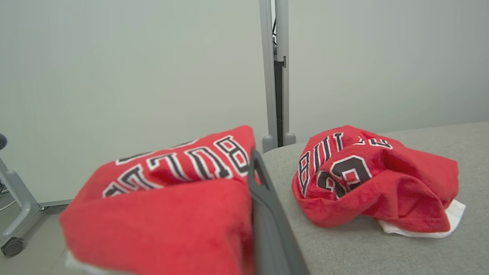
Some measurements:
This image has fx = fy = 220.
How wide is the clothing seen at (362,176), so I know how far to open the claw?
0.097 m
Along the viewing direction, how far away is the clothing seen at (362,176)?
0.251 m
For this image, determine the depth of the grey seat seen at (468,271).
0.210 m
